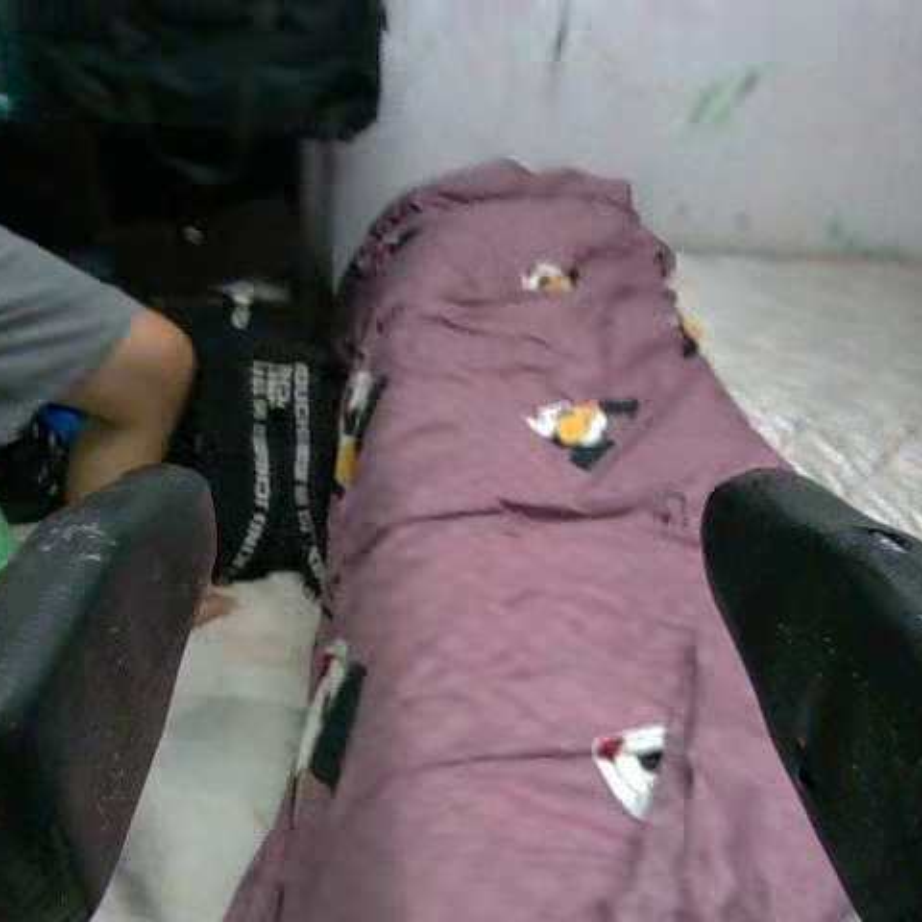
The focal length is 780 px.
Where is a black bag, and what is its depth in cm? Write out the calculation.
Location: (260, 427)
Edges: (249, 298), (267, 574)
Size in pixels = √((267 - 249)² + (574 - 298)²) = 277 px
Actual size ≈ 43.0 cm
Distance = focal length × actual size / size in pixels = 780 × 43.0 / 277 = 121.1 cm
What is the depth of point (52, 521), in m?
0.08
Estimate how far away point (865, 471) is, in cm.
85.5
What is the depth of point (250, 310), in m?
1.18
